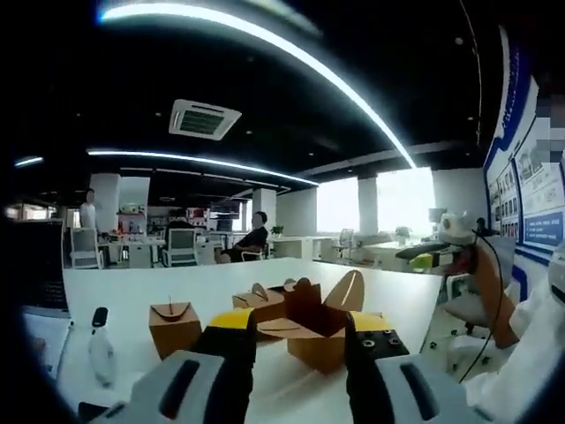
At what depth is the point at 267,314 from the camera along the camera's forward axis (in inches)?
14.00

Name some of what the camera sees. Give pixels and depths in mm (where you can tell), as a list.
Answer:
- open paper box [311, 325]
- white desk [160, 287]: 573 mm
- closed box [173, 325]: 228 mm

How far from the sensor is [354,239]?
4.54m

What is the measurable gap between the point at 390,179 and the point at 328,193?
1.88 meters

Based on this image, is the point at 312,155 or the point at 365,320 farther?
the point at 312,155

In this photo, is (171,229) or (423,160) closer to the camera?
(171,229)

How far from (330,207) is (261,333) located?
5.21 metres

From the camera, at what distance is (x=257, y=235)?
2750 mm

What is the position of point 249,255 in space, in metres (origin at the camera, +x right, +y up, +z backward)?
(-0.675, -0.418, -2.641)

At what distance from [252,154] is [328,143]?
158.5 cm

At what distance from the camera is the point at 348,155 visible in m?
3.90

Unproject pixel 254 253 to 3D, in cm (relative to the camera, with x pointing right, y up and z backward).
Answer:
(-58.3, -37.0, -259.2)

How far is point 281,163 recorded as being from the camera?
170.47 inches

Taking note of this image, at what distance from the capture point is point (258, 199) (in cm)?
571.4

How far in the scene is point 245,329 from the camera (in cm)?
8.1

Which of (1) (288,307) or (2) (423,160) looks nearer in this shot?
(1) (288,307)

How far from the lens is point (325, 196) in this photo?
5485 millimetres

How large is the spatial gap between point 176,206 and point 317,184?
4.54 m
